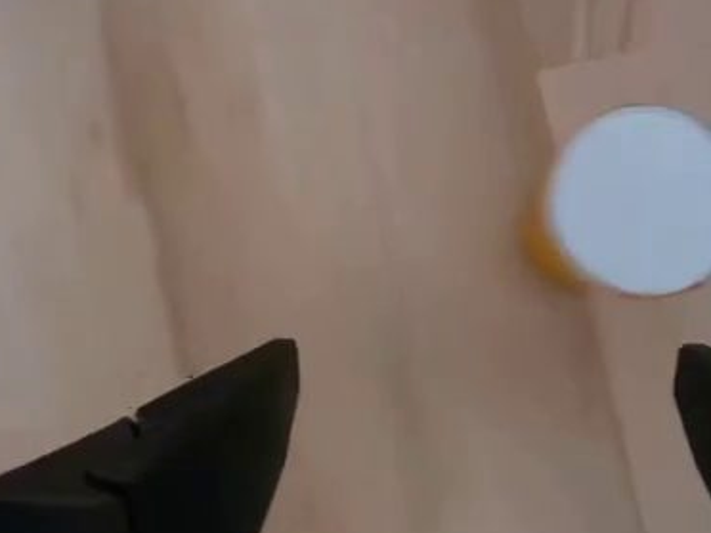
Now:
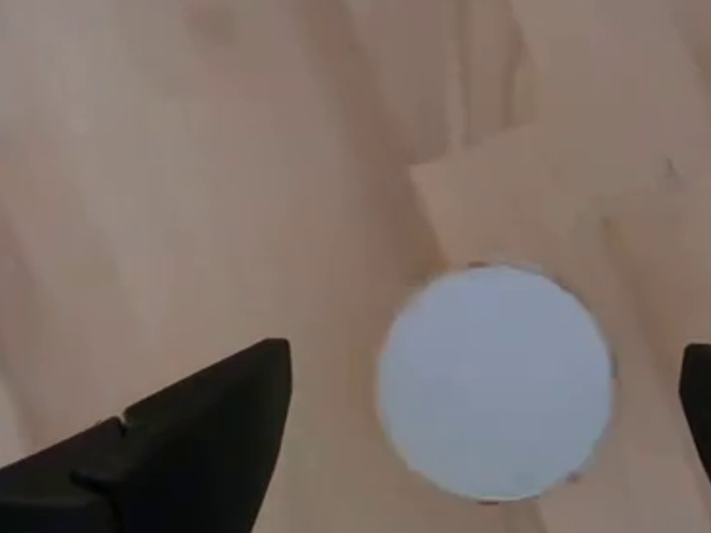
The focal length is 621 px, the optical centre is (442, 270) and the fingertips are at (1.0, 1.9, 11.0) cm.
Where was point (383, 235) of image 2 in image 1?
[507, 127]
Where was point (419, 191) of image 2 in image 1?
[544, 93]
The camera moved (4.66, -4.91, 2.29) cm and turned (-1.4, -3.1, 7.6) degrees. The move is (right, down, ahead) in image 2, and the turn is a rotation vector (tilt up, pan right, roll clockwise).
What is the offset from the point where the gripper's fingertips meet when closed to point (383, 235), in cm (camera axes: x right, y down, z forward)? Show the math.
Match in image 1: (507, 127)
Lens distortion: small
Without the rotation = (507, 127) rotated by (1.4, 3.1, -7.6) degrees = (521, 100)
Shift in x = 521 - 383 = 138 px
Pixels from centre = 521 - 442 = 79 px
Depth = (focal length × move right - pixels from centre × move ahead) / shift = (621 × 4.66 - 79 × 2.29) / 138 = (2893.86 - 180.91) / 138 = 2712.95 / 138 = 19.7 cm
Right of the camera = (x - centre x) × depth / focal length = (383 - 442) × 19.7 / 621 = -1.9 cm
Down from the camera = (y - centre y) × depth / focal length = (235 - 270) × 19.7 / 621 = -1.1 cm
From the fingertips = (right, down, depth) - fingertips = (-1.9, -1.1, 19.7) - (1.0, 1.9, 11.0) = (-2.9, -3.0, 8.7) cm
Between the fingers? no
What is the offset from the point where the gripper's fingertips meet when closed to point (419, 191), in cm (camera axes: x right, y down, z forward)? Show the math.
Match in image 1: (544, 93)
Lens distortion: small
Without the rotation = (544, 93) rotated by (1.4, 3.1, -7.6) degrees = (554, 60)
Shift in x = 554 - 419 = 135 px
Pixels from centre = 554 - 442 = 112 px
Depth = (focal length × move right - pixels from centre × move ahead) / shift = (621 × 4.66 - 112 × 2.29) / 135 = (2893.86 - 256.48) / 135 = 2637.38 / 135 = 19.5 cm
Right of the camera = (x - centre x) × depth / focal length = (419 - 442) × 19.5 / 621 = -0.7 cm
Down from the camera = (y - centre y) × depth / focal length = (191 - 270) × 19.5 / 621 = -2.5 cm
From the fingertips = (right, down, depth) - fingertips = (-0.7, -2.5, 19.5) - (1.0, 1.9, 11.0) = (-1.7, -4.4, 8.5) cm
Between the fingers? no
